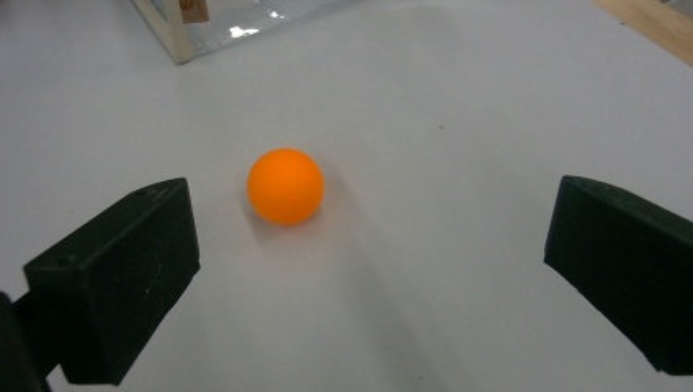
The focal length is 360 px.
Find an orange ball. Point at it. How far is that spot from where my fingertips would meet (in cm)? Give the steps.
Where the fingertips would meet: pixel (373, 223), depth ≈ 11.2 cm
Orange ball: pixel (285, 177), depth ≈ 17.3 cm
Forward = object depth - fingertip depth = 17.3 - 11.2 = 6.1 cm
Right of the fingertips ≈ -3.8 cm
Down from the fingertips ≈ -1.8 cm
Straight-line distance = √(forward² + right² + down²) = √(6.1² + (-3.8)² + (-1.8)²) = 7.4 cm
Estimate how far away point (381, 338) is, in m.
0.17
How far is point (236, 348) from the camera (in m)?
0.17
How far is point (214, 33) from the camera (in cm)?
27.7
